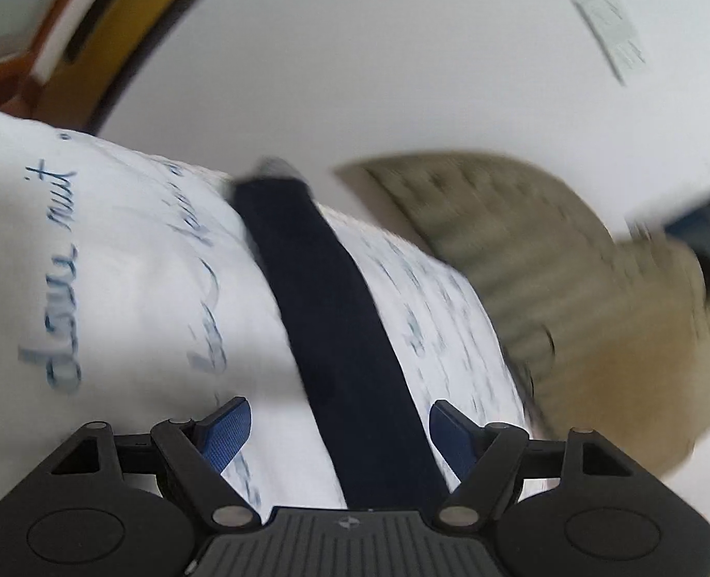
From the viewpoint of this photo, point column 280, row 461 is 153 mm away.
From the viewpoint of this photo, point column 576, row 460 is 73 mm away.
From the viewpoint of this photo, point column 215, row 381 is 143 mm away.
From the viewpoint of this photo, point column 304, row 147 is 603 mm away.
